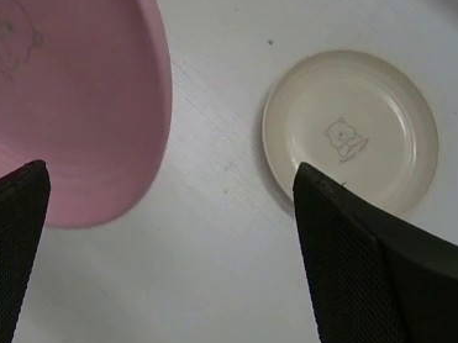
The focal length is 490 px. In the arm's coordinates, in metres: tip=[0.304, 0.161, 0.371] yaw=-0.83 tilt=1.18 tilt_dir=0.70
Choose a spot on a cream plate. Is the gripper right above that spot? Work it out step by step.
Cream plate: pixel (349, 130)
Going straight down, the gripper lands at: (147, 237)
Offset right in the picture ≈ 0.222 m
Offset up in the picture ≈ 0.120 m
Picture right, in the arm's axes = (cos(yaw), sin(yaw)) = (cos(-0.83), sin(-0.83)) = (0.675, -0.738)
Picture up, in the arm's axes = (-sin(yaw), cos(yaw)) = (0.738, 0.675)
Move = offset right × picture right + offset up × picture up = 0.222 × (0.675, -0.738) + 0.120 × (0.738, 0.675) = (0.238, -0.083) m
Goal = tip + move = (0.304, 0.161) + (0.238, -0.083) = (0.542, 0.078) m
Length of the move = √(0.238² + (-0.083)²) = 0.252 m
Lined up (within 0.02 m)? 0.252 ≥ 0.02, so no
